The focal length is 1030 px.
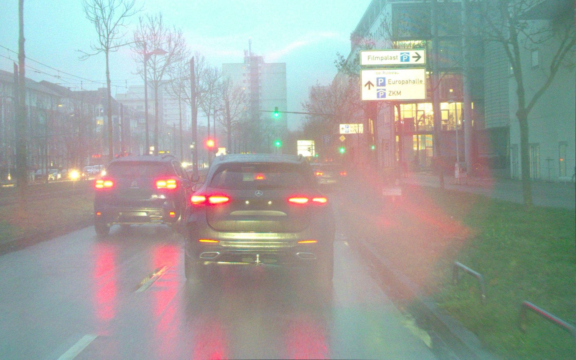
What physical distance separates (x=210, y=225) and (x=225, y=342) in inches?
52.7

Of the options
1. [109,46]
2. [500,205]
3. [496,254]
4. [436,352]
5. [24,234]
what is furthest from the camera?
[109,46]

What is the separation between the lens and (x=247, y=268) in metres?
11.8

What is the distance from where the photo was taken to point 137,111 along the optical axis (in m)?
20.3

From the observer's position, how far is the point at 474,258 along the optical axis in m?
13.6

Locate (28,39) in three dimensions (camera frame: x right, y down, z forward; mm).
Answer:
(-5986, -3151, 23834)

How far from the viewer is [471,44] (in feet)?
101

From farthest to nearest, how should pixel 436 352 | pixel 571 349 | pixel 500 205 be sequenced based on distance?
pixel 436 352 > pixel 500 205 > pixel 571 349

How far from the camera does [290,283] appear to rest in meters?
11.8

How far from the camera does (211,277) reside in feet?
38.8

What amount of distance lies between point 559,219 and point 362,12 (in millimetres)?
11680

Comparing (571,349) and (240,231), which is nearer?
(571,349)

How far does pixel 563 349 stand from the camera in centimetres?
726

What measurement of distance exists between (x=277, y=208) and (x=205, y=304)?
4.48 ft

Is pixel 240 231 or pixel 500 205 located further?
pixel 500 205

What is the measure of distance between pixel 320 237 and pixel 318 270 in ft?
1.25

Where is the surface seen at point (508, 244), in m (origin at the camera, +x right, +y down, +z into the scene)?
(3.40, 1.04, 15.73)

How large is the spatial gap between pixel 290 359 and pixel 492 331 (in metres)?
3.79

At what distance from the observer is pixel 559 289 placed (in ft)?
33.9

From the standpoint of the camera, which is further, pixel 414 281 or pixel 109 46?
pixel 109 46

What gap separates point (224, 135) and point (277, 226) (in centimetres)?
121

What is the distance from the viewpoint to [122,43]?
3701 centimetres

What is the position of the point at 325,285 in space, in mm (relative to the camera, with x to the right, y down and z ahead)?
(452, 1235, 11763)
